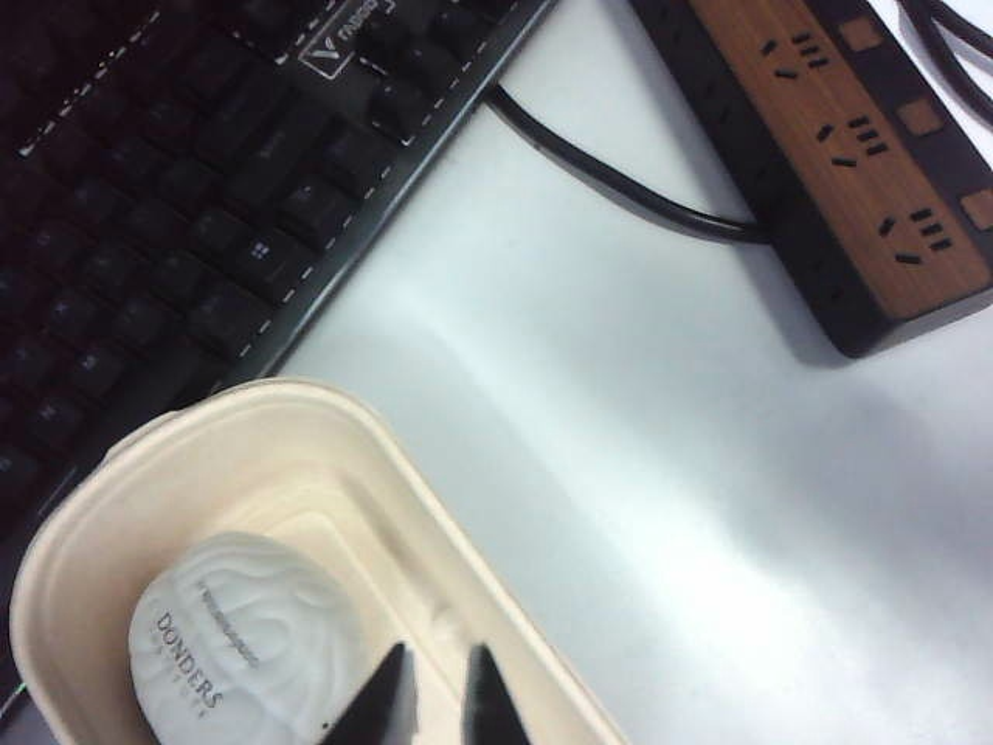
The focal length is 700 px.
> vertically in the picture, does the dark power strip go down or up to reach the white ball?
down
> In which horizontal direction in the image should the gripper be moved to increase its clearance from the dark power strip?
left
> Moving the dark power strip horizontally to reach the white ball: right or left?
left
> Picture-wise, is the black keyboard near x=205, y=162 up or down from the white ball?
up
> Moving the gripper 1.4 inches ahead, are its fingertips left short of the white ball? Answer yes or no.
yes
